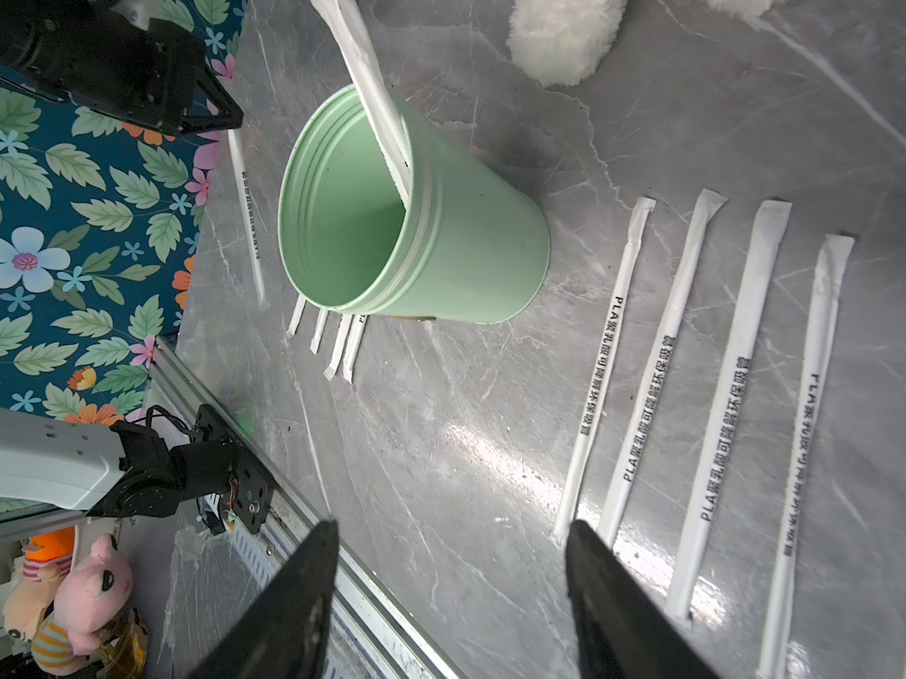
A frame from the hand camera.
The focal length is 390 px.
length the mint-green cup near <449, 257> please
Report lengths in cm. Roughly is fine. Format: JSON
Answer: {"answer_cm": 18}
